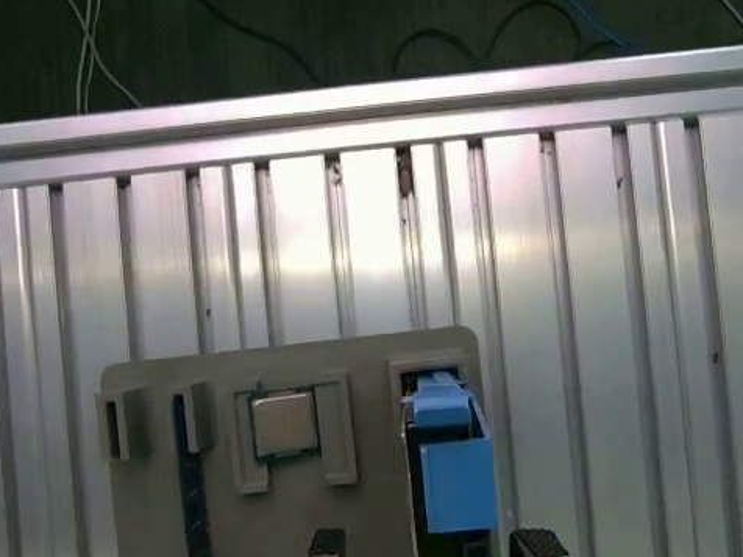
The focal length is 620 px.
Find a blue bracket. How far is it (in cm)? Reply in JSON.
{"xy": [458, 468], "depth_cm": 18.1}
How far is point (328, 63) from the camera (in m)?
1.193
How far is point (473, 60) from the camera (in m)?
1.183
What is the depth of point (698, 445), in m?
0.336
